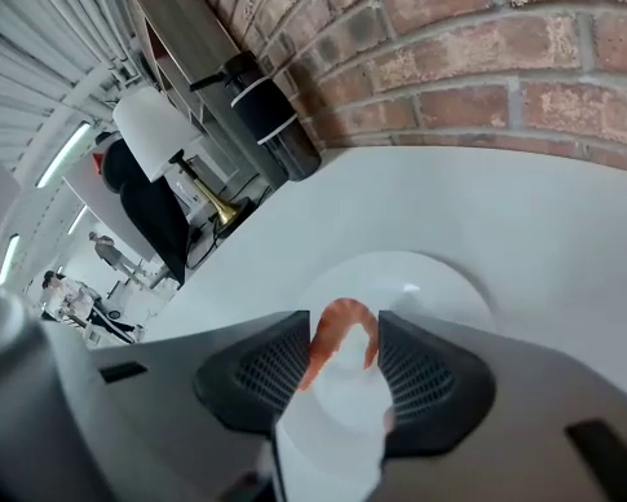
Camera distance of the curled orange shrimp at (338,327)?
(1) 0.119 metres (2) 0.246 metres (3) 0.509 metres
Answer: 1
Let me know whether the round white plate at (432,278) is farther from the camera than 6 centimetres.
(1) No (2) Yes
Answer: 2
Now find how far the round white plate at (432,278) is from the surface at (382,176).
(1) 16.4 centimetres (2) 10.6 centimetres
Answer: 1
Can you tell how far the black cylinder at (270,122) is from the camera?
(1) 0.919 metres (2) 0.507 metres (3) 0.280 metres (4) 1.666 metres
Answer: 3
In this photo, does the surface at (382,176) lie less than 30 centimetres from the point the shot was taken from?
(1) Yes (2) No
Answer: 1
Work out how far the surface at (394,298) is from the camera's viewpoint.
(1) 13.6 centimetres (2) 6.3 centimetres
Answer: 1
